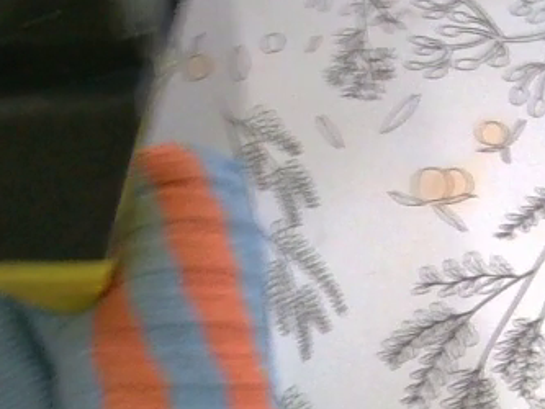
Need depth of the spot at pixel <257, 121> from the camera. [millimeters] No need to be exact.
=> 178
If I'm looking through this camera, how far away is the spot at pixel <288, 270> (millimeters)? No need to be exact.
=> 160
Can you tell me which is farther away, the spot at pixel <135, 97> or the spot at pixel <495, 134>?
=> spot at pixel <495, 134>
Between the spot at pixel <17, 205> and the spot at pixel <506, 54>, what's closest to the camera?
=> spot at pixel <17, 205>
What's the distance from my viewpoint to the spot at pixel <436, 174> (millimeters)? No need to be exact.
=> 167
